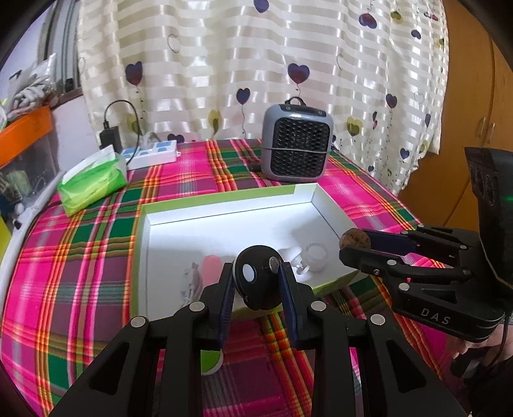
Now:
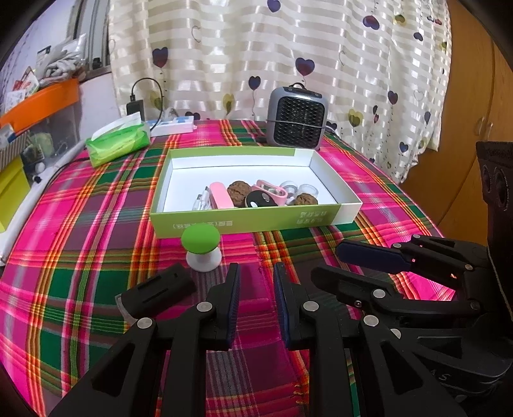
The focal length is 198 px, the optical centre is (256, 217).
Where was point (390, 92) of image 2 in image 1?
[389, 95]
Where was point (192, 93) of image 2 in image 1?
[173, 113]
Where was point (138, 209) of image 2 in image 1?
[118, 286]
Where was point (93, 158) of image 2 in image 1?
[66, 207]
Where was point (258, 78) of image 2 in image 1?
[247, 90]
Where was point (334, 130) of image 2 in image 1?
[333, 142]
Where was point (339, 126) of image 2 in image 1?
[338, 137]
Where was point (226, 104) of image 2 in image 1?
[213, 121]
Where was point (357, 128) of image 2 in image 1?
[356, 138]
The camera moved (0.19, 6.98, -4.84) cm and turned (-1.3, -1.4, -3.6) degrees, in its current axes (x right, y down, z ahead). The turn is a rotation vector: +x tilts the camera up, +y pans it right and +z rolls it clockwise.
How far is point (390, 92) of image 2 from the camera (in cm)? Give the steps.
Same point in image 1: (389, 95)
Lens distortion: too large to triangulate
Depth by eye: about 58.0 cm
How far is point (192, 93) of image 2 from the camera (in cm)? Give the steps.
Same point in image 1: (173, 113)
Lens distortion: too large to triangulate
Depth by eye: about 45.1 cm
